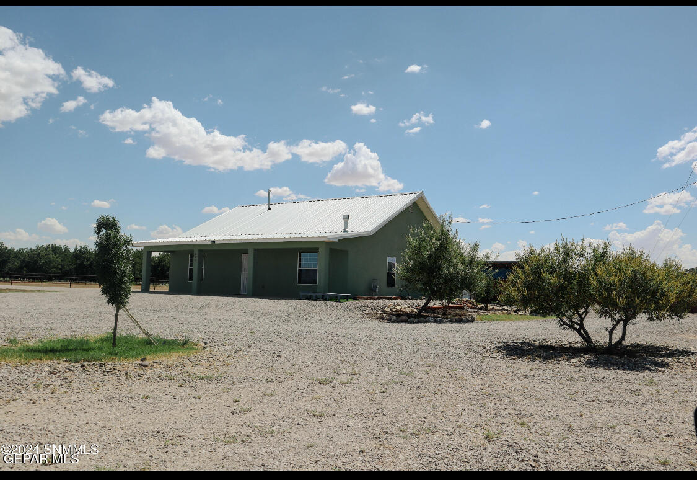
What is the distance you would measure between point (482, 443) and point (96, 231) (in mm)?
7664

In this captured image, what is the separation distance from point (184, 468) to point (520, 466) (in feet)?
9.04

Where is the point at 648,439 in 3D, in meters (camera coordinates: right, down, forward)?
(2.93, 1.95, 4.64)

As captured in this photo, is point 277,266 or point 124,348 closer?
point 124,348

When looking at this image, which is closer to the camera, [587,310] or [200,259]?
[587,310]

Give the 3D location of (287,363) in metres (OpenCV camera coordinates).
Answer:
(-1.04, 2.10, 8.09)

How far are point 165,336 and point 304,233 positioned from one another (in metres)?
12.0

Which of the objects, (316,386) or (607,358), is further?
(607,358)

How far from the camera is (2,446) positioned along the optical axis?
13.4 ft

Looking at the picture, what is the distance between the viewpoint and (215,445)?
14.2 ft

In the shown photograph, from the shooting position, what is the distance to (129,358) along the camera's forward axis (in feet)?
25.8

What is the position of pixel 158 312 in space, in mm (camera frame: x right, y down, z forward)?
(-6025, 2306, 15039)

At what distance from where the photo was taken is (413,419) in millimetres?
5203

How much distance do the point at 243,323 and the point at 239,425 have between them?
27.0 feet

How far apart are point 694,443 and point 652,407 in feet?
4.36

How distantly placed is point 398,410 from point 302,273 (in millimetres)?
16765

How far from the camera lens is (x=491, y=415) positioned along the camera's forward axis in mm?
5410

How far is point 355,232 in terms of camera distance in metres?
20.5

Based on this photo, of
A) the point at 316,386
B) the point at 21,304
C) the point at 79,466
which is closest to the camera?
the point at 79,466

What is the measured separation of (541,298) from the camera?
10.3 m

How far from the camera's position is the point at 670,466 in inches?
157

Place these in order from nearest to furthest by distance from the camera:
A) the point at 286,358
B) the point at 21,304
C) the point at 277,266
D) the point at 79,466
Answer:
the point at 79,466 → the point at 286,358 → the point at 21,304 → the point at 277,266

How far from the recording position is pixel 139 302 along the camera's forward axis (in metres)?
17.8
